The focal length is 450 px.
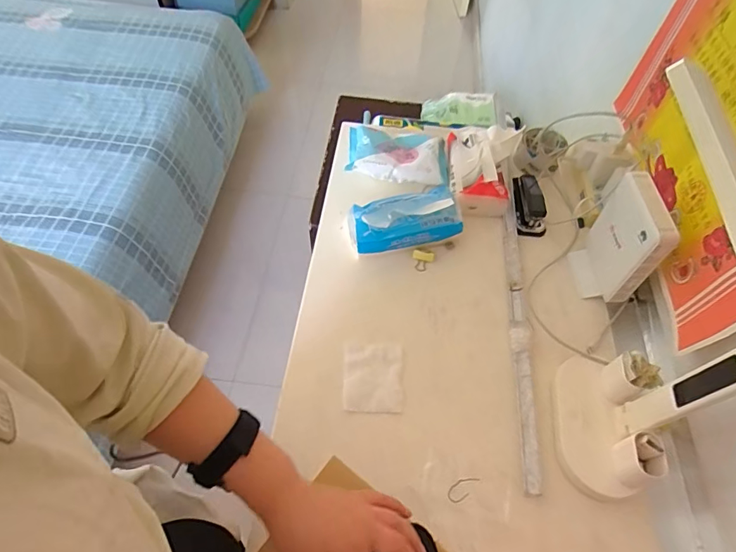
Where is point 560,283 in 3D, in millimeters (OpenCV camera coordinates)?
(290, 12, 680)

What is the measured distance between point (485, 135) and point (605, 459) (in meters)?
0.522

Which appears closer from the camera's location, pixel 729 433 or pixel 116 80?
pixel 729 433

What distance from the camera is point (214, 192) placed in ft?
4.749

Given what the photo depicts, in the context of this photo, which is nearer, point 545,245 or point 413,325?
point 413,325

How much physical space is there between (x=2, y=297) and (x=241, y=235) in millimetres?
1538

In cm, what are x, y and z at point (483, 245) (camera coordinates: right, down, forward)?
(18.1, -4.7, 70.8)

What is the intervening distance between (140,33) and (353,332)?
4.753ft

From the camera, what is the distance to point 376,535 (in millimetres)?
409

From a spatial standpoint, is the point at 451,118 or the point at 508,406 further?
the point at 451,118

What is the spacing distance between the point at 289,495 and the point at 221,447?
74mm

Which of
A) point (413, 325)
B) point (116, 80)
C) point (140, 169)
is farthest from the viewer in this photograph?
point (116, 80)

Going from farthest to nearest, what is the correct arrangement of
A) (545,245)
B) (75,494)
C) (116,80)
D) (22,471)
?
(116,80) → (545,245) → (75,494) → (22,471)

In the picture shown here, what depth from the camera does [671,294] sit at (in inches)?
22.68

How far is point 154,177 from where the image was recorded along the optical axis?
119.9 centimetres

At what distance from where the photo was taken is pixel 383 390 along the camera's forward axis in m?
0.582

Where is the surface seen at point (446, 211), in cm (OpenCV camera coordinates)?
(11.8, -9.7, 67.7)

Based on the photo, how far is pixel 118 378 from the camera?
0.342 metres

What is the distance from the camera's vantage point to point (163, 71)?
133.4cm

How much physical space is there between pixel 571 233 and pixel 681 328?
236 millimetres

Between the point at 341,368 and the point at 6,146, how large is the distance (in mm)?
1185

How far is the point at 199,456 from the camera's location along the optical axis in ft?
1.268

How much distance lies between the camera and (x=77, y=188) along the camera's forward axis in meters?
1.106
